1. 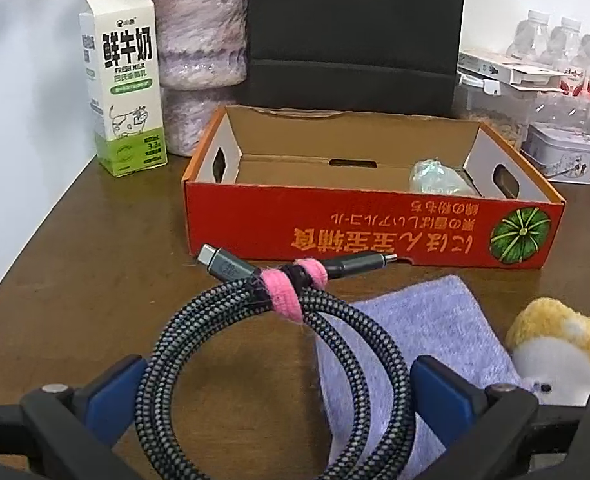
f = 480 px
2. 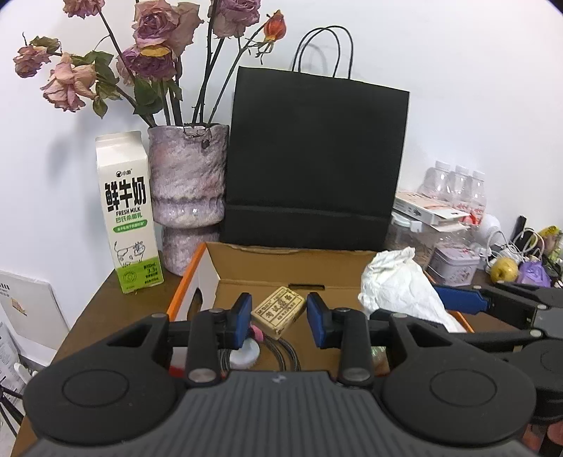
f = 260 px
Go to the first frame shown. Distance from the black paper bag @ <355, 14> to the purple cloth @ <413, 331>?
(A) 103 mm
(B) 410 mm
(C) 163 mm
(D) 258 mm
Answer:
(B) 410 mm
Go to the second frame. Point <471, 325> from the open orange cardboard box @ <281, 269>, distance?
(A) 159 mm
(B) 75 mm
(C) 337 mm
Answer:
(C) 337 mm
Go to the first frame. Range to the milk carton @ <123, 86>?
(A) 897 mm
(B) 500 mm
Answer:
(B) 500 mm
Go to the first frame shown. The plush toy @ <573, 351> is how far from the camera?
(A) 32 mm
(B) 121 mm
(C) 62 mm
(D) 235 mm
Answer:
(D) 235 mm
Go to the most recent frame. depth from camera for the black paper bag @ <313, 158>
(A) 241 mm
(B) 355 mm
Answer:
(B) 355 mm
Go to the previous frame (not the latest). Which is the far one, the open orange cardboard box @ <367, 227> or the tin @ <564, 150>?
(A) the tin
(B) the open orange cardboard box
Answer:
(A) the tin
